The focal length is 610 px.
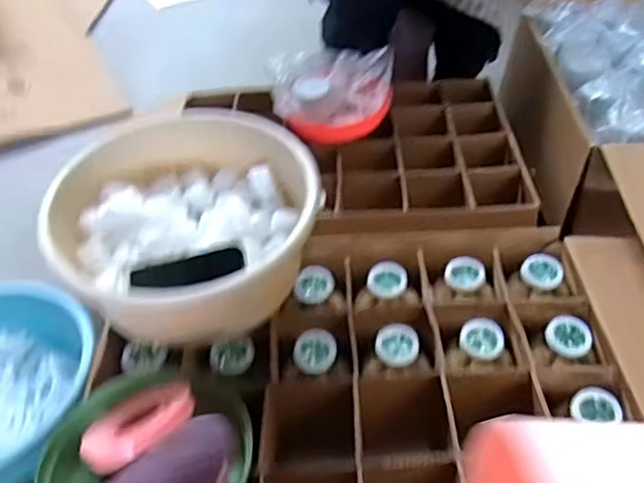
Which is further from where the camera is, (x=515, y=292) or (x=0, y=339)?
(x=0, y=339)

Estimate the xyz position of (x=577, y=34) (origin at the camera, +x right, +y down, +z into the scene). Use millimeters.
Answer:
(534, -433, 1261)

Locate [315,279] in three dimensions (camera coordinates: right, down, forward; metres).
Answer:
(-0.010, 0.055, 0.892)

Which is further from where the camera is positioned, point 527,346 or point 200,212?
point 200,212

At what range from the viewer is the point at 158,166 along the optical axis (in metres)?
0.917

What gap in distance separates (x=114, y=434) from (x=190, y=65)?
1876mm

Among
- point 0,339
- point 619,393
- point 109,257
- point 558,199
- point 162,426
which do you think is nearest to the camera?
point 162,426

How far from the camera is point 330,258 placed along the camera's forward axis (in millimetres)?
950

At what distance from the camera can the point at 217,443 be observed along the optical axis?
0.432ft

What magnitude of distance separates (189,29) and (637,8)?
1550 mm

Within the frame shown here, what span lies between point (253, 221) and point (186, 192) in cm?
12.9

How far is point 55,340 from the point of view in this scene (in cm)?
102.9

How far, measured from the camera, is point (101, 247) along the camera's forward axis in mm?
826

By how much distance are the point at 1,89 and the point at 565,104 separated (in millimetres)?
1409

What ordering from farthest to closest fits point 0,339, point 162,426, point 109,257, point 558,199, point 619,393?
point 558,199 → point 0,339 → point 109,257 → point 619,393 → point 162,426

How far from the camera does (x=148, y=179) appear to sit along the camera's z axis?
0.913 m

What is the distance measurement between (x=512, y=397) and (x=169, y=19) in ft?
6.457

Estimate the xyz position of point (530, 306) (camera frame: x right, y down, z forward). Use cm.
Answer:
(29.0, 9.0, 83.9)

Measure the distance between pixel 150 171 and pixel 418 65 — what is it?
81.0cm

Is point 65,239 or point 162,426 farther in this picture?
point 65,239

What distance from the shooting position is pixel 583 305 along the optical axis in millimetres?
838

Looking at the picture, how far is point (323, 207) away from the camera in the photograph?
102.4 centimetres

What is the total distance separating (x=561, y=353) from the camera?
77.8cm
